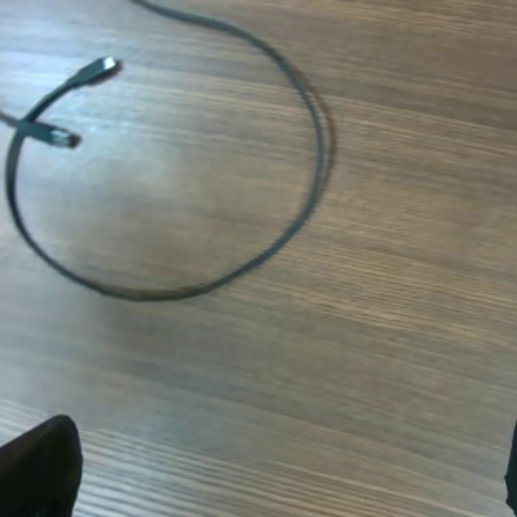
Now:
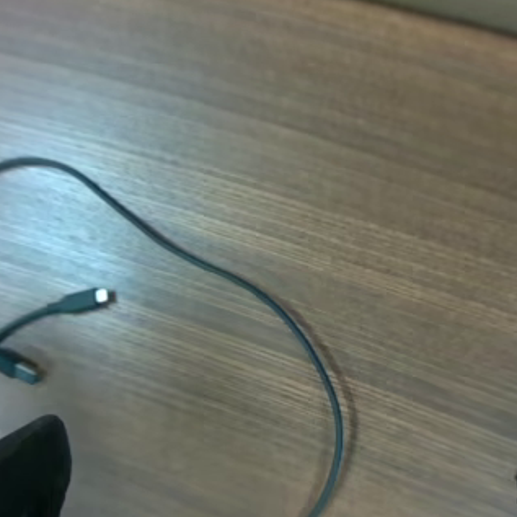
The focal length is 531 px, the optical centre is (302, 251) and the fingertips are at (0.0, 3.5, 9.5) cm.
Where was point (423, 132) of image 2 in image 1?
out of view
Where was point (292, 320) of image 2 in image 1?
[270, 55]
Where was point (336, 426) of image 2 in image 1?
[318, 135]
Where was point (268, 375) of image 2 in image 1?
[257, 105]
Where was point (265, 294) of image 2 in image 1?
[244, 37]
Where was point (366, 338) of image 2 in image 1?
[332, 59]
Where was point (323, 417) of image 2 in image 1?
[306, 130]
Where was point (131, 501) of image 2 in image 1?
[163, 224]
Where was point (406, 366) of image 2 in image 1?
[369, 76]
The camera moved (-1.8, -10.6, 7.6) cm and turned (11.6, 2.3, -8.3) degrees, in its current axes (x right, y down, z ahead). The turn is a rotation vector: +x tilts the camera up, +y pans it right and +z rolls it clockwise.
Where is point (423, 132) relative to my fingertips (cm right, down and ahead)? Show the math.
In image 1: out of view, so can't triangulate
Depth by eye: about 32.9 cm
Right of the camera = (x - centre x) * depth / focal length = (423 - 302) * 32.9 / 531 = 7.5 cm
Down from the camera = (y - centre y) * depth / focal length = (132 - 251) * 32.9 / 531 = -7.4 cm
From the fingertips = (right, down, depth) - fingertips = (7.5, -7.4, 32.9) - (0.0, 3.5, 9.5) = (7.5, -10.9, 23.4) cm
Between the fingers? no
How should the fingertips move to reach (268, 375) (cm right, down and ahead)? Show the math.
In image 1: (257, 105)
Lens distortion: small
Without the rotation = (257, 105) rotated by (-11.6, -2.3, 8.3) degrees = (251, 209)
Disparity in y = 209 - 375 = -166 px
Pixels from centre = 209 - 251 = -42 px
Depth = (focal length * move down - pixels from centre * move ahead) / disparity = (531 * (-10.6) - (-42) * 7.6) / (-166) = (-5628.6 - (-319.2)) / (-166) = -5309.4 / (-166) = 32.0 cm
Right of the camera = (x - centre x) * depth / focal length = (268 - 302) * 32.0 / 531 = -2.0 cm
Down from the camera = (y - centre y) * depth / focal length = (375 - 251) * 32.0 / 531 = 7.5 cm
From the fingertips = (right, down, depth) - fingertips = (-2.0, 7.5, 32.0) - (0.0, 3.5, 9.5) = (-2.0, 4.0, 22.5) cm
Between the fingers? no
